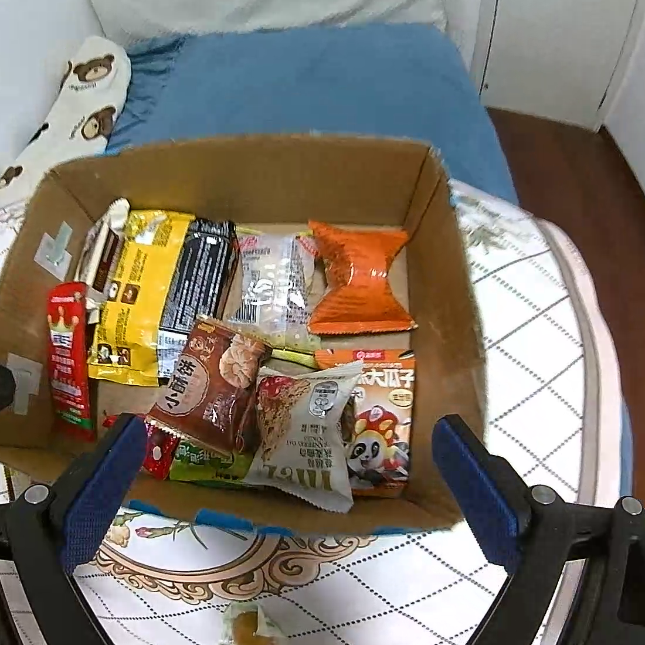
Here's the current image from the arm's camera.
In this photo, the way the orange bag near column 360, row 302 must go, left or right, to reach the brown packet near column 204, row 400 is left.
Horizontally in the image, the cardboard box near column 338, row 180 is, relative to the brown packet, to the right.
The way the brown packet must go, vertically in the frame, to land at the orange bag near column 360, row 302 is up.
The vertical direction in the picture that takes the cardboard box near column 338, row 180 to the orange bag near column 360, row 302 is down.
